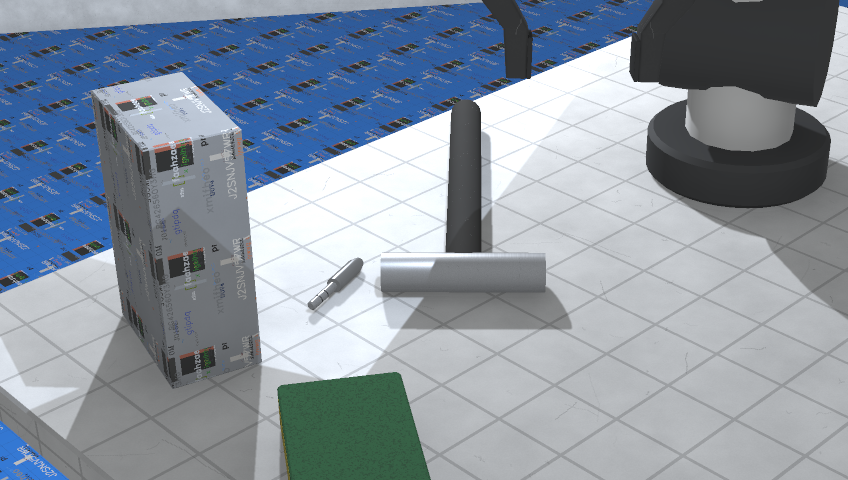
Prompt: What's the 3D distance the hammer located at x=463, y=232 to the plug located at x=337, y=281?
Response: I'd say 3.7 inches.

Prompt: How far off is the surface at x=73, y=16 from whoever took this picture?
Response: I'd say 152.4 inches.

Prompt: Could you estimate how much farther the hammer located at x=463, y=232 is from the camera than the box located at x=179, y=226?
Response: Just about 6.3 inches.

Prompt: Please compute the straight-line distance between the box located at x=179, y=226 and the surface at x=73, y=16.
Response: Somewhere around 126.3 inches.

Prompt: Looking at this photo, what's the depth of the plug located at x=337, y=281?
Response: Its depth is about 37.9 inches.

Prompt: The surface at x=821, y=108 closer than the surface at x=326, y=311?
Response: no

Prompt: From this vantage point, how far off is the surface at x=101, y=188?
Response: The surface at x=101, y=188 sits about 119.8 inches away.

